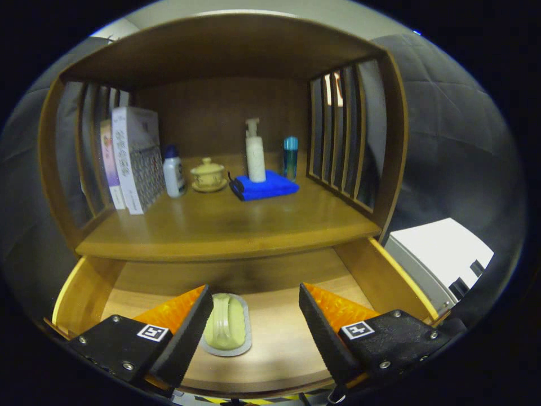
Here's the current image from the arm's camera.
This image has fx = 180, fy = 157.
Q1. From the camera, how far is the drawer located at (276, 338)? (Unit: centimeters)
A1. Roughly 19.3 cm.

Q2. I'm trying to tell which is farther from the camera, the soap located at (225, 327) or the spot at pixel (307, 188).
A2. The spot at pixel (307, 188) is farther.

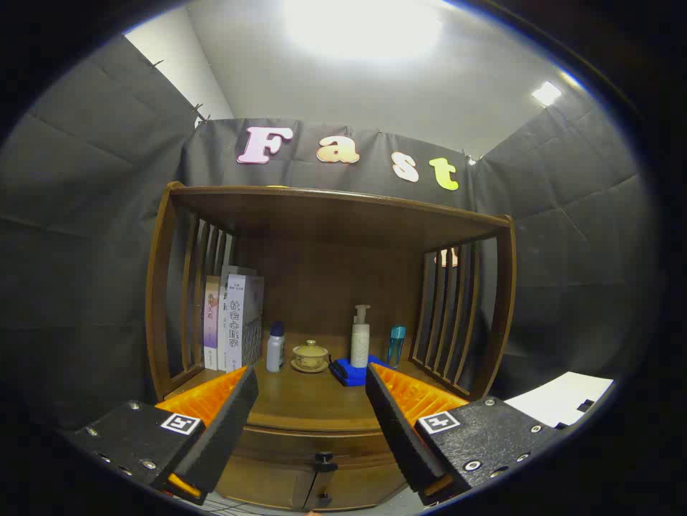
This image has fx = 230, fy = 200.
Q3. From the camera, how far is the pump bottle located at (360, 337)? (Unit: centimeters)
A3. Roughly 53.0 cm.

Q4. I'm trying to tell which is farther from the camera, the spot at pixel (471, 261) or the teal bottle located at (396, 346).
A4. The teal bottle located at (396, 346) is farther.

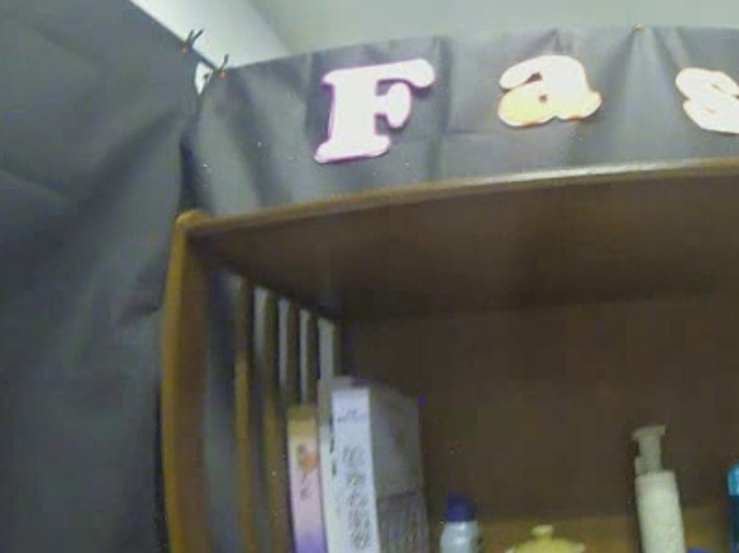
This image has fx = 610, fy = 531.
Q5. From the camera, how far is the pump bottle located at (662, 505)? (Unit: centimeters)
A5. Roughly 50.0 cm.

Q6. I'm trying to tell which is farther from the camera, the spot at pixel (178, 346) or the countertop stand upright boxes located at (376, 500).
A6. The countertop stand upright boxes located at (376, 500) are farther.

